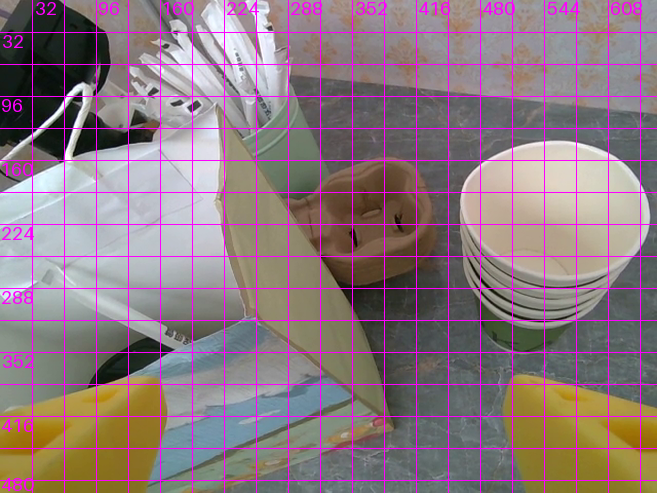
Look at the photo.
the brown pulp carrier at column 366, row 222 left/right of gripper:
right
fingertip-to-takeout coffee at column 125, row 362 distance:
0.252 m
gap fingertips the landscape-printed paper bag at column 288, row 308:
0.078 m
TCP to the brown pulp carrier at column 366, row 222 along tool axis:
0.299 m
